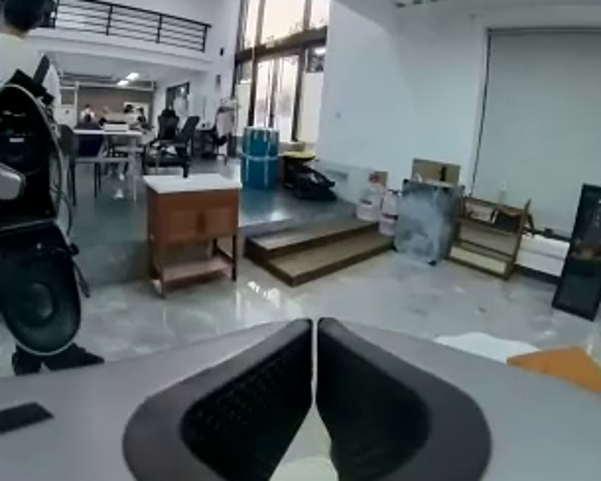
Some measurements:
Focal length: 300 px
**How far does the camera sit from the spot at pixel [570, 83], in feet? No need to be exact.**
7ft.

**How far into the scene is the spot at pixel [588, 170], counting from the camera, in feet? No need to be exact.**
7ft.

**Camera-to-spot at pixel [369, 288] range, in feet? No need to be exact.**
8ft.

**What's the camera's distance to the spot at pixel [369, 99], in feet? No need to be exact.**
12ft.

**Need to know if the spot at pixel [466, 198] is further from the camera than the spot at pixel [217, 184].**
Yep.

**Could you work out the distance between the spot at pixel [588, 170] and the spot at pixel [217, 184], in feet? No need to be exact.**
11ft.

